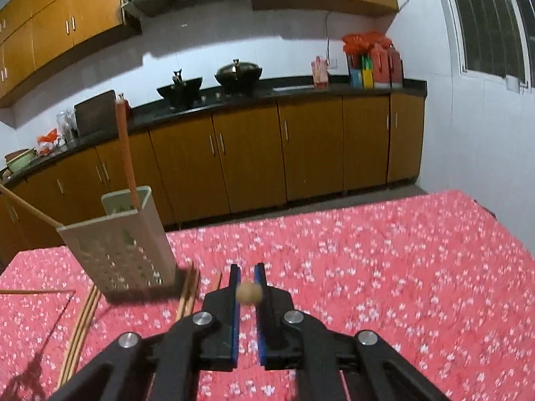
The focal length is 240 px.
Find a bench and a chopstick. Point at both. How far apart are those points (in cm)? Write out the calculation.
Bench: pixel (384, 270), depth ≈ 29.0 cm
Chopstick: pixel (248, 292), depth ≈ 9.1 cm
Difference across the image ≈ 19.8 cm
Depth difference = 29.0 - 9.1 = 19.9 cm
Distance = √(difference across the image² + depth difference²) = √(19.8² + 19.9²) = 28.1 cm
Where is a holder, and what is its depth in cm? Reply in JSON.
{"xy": [119, 242], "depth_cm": 25.0}
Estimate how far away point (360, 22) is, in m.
1.414
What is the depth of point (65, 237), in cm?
23.4
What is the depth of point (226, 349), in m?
0.068
